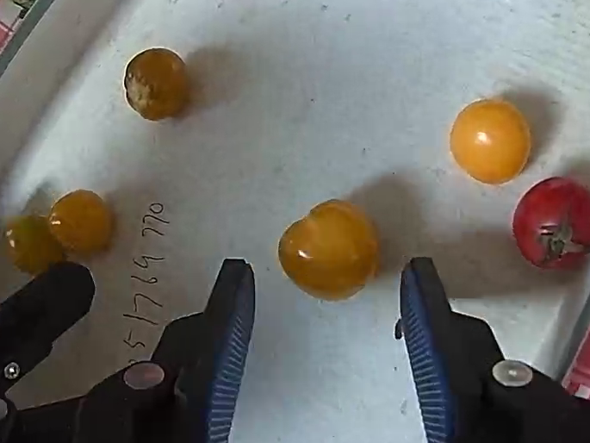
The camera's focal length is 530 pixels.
Hey, the place where the bright orange tomato seen at (x=491, y=140) is: how would the lobed yellow-orange tomato seen at (x=328, y=250) have to move to get there, in the camera's left/right, up/down and forward/back? Give it in millimetres. A rough figure will do.
41 right, then 26 up, then 6 forward

In camera terms, the target is the lobed yellow-orange tomato seen at (x=328, y=250): what left/right, up/down and forward/back move should the green stem seen at (x=557, y=245) make to get there? Give it in millimetres. A rough figure will do.
53 left, then 1 down, then 9 forward

is a 10 millimeters opening between the fingers wide enough for the lobed yellow-orange tomato seen at (x=328, y=250)? (yes/no)
no

Seen from the wrist camera, is moving the dark amber tomato seen at (x=158, y=82) toward the lobed yellow-orange tomato seen at (x=328, y=250) a move to the right or to the left?
right

Is the width of the dark amber tomato seen at (x=158, y=82) greater than 10 millimeters? (yes/no)
yes

Is the dark amber tomato seen at (x=158, y=82) located up or down from the lobed yellow-orange tomato seen at (x=328, y=250), as seen in the picture?
up

Is the bright orange tomato seen at (x=491, y=140) narrow enough for the jaws at an opening of 10 millimeters? (yes/no)
no

